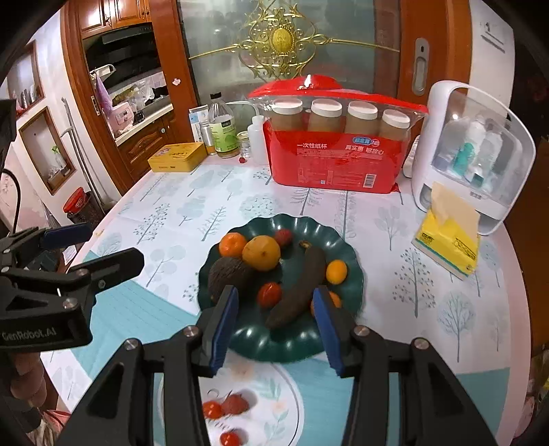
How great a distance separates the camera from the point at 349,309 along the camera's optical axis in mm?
256

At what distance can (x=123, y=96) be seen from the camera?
1060 mm

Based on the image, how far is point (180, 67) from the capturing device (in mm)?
450

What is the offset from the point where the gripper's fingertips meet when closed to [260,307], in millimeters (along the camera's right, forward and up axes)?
(-22, 156, -65)

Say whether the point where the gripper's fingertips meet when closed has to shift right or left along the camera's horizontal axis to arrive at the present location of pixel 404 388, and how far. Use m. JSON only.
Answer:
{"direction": "right", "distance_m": 0.050}

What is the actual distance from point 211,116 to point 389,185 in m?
0.486

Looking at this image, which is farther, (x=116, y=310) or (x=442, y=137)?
(x=116, y=310)

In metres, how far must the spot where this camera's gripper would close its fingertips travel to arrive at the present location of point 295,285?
0.150

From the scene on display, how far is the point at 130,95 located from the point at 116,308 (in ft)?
5.336

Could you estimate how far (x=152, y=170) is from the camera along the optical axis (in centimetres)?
58.9

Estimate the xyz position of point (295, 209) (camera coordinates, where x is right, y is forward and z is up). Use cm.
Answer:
(4.1, 41.2, 5.2)

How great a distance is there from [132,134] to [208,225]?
4.068 ft

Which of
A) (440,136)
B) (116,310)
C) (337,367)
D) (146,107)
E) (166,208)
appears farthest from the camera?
(146,107)

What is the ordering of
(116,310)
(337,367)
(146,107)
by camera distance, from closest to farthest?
(337,367) < (116,310) < (146,107)

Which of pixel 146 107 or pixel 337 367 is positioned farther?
pixel 146 107

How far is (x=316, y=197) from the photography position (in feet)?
1.417

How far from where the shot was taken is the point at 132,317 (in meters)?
0.284

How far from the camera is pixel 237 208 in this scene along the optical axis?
1.411 ft

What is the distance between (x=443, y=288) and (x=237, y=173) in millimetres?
522

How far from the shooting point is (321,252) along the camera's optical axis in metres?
0.308

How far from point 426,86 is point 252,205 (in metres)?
0.532

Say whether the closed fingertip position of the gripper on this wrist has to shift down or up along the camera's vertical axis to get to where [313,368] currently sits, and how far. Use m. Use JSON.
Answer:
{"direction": "down", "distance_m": 0.134}

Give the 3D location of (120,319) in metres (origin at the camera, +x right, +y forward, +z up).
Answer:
(-0.282, 0.282, -0.151)

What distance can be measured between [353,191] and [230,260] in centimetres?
31.1

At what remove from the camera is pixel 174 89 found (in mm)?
517

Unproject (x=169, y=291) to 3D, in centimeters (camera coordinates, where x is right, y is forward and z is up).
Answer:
(-18.0, 31.7, -9.4)

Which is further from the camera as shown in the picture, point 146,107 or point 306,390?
point 146,107
